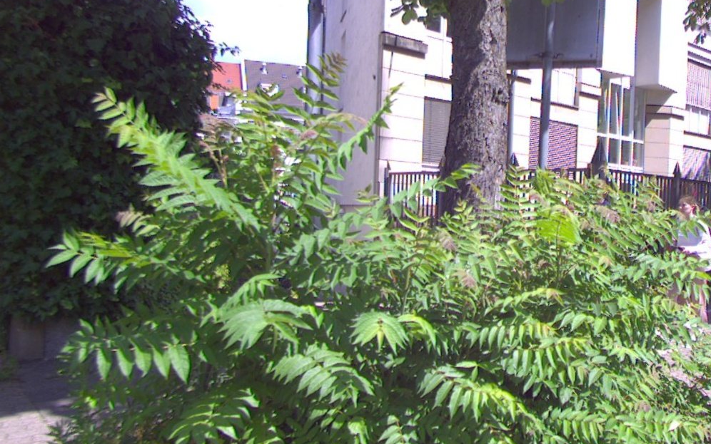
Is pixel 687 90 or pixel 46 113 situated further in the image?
pixel 687 90

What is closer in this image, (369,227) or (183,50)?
(369,227)

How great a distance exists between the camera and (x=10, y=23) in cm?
560

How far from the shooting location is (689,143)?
23.6 meters

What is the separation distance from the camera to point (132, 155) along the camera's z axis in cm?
3037

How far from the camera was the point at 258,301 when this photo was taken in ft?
10.4

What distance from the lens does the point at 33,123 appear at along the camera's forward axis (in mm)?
5656

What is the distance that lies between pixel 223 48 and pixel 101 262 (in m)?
3.98

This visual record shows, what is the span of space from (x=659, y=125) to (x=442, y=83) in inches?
400

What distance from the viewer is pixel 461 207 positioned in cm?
378

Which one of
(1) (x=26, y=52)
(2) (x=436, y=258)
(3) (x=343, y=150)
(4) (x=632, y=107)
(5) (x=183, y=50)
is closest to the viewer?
(3) (x=343, y=150)

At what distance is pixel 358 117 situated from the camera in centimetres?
258

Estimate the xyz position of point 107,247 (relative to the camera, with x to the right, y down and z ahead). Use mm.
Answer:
(-987, 103, 3059)

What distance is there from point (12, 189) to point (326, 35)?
3.46 meters

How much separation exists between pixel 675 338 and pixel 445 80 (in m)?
10.2

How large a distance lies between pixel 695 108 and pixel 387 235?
2419 cm

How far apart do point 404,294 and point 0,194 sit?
12.4ft

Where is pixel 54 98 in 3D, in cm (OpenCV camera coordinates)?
(-219, -88, 565)

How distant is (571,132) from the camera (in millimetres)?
19661

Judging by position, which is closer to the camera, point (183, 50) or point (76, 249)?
point (76, 249)

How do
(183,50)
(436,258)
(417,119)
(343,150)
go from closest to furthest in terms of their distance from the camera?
(343,150), (436,258), (183,50), (417,119)

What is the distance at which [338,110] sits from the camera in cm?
257

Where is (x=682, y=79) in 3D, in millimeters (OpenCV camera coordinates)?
(11125, -4677, 22824)
